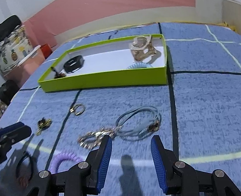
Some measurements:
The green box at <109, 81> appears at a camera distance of 22.3 cm.
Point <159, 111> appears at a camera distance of 17.2 cm.
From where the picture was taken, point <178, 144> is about 13.2 cm away.
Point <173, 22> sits 116.3 cm from the camera.
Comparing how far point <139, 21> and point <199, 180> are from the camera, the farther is point <139, 21>.
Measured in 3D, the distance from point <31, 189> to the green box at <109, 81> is 19.3 cm.
